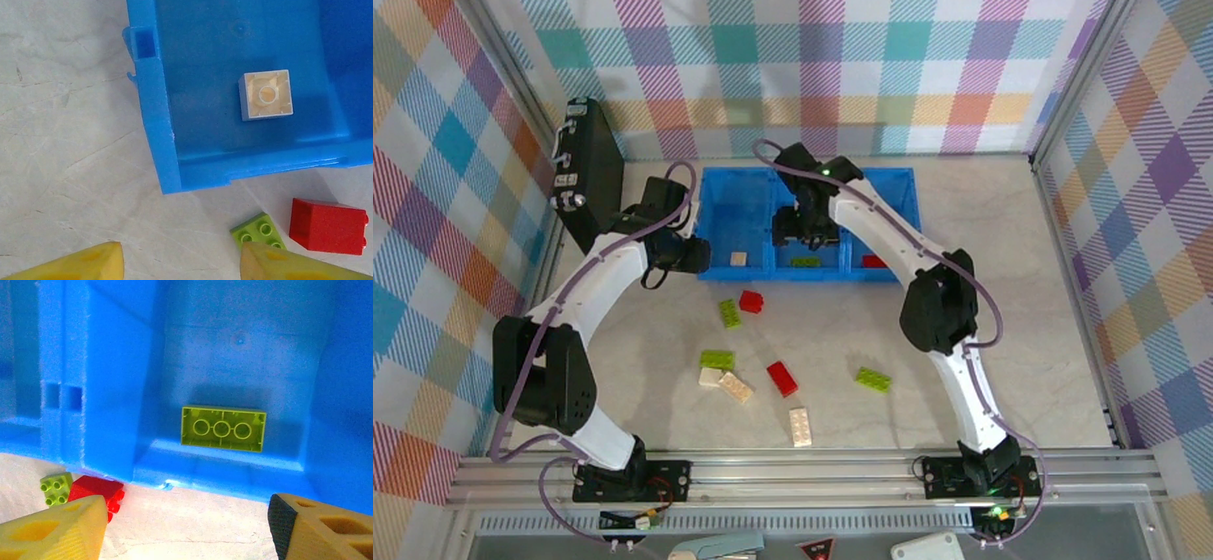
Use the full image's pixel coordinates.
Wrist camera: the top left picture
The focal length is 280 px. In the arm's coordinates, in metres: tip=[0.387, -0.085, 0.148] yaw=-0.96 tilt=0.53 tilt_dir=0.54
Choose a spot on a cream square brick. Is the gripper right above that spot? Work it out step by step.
Cream square brick: at (266, 96)
Spot straight below the gripper: (174, 208)
Error right in the picture ~ 0.064 m
Error up in the picture ~ 0.080 m
Picture right, in the arm's axes = (cos(yaw), sin(yaw)) = (cos(-0.96), sin(-0.96)) = (0.574, -0.819)
Picture up, in the arm's axes = (-sin(yaw), cos(yaw)) = (0.819, 0.574)
Move = error right * picture right + error up * picture up = 0.064 * (0.574, -0.819) + 0.080 * (0.819, 0.574) = (0.102, -0.006) m
New position = tip + move = (0.387, -0.085) + (0.102, -0.006) = (0.489, -0.091) m
Length of the move = sqrt(0.102**2 + (-0.006)**2) = 0.102 m
Lined up (within 0.02 m)? 0.102 >= 0.02, so no
